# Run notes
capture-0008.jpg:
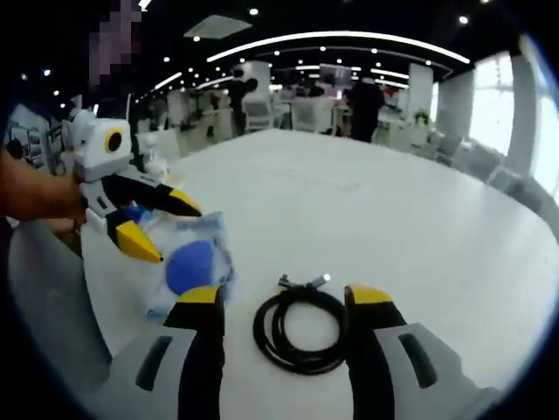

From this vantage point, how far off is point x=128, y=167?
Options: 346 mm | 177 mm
177 mm
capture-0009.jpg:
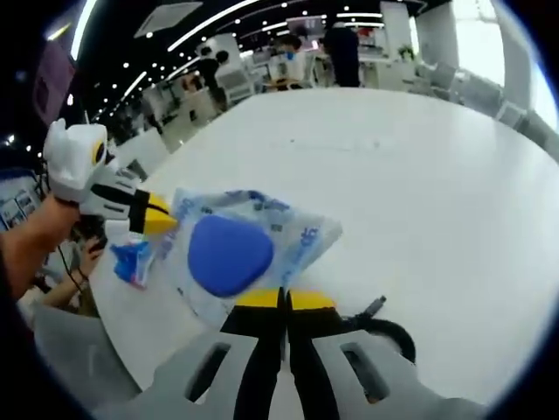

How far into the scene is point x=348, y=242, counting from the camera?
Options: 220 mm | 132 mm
220 mm
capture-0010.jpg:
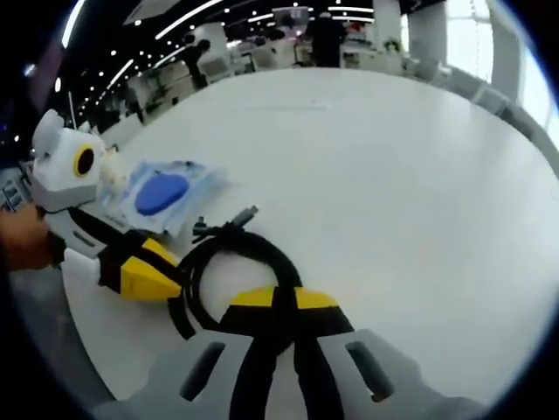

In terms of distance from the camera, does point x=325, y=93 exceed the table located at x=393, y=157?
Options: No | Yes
Yes
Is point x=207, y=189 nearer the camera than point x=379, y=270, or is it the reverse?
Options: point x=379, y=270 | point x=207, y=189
point x=379, y=270
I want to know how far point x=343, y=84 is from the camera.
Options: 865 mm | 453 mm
453 mm
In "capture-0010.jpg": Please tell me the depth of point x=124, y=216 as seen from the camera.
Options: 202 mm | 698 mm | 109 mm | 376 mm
202 mm
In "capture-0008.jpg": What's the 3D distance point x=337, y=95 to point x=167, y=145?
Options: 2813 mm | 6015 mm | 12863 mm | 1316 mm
2813 mm
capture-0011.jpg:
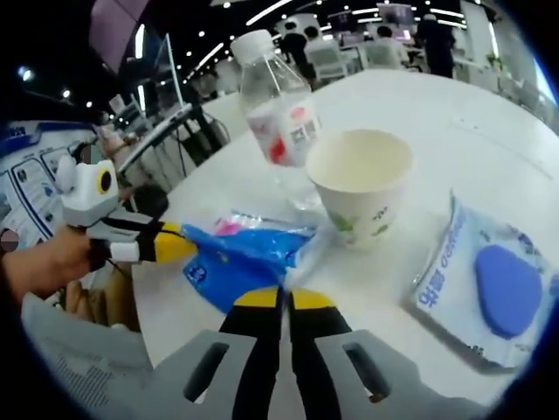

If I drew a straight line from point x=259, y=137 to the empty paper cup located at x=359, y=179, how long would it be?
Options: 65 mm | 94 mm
94 mm
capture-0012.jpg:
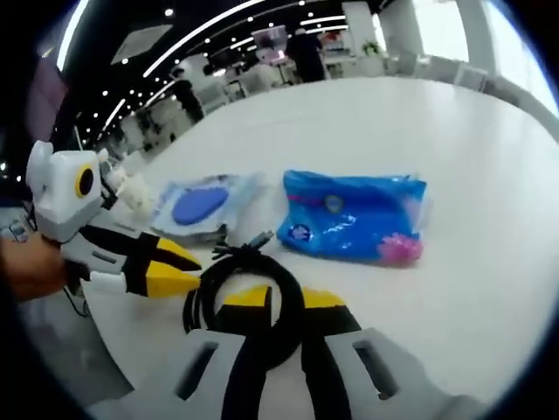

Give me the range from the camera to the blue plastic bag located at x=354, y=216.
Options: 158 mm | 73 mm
158 mm
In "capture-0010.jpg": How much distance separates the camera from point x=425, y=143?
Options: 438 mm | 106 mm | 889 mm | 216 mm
216 mm
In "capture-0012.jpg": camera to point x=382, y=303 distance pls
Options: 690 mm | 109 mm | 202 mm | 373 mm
109 mm
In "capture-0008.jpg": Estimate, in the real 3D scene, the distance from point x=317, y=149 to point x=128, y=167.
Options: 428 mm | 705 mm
705 mm
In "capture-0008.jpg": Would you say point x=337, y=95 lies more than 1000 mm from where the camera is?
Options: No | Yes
Yes
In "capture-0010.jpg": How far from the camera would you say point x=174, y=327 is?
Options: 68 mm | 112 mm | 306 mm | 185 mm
112 mm
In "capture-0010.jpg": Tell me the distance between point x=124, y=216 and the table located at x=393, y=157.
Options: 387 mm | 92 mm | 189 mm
387 mm
